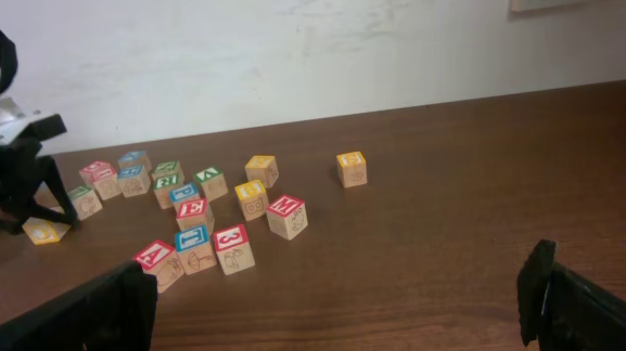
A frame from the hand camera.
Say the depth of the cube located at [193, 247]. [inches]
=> The depth is 12.8 inches.
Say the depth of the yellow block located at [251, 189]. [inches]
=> The depth is 15.8 inches.
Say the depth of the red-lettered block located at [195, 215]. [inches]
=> The depth is 14.6 inches.
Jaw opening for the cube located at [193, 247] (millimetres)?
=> roughly 30 millimetres
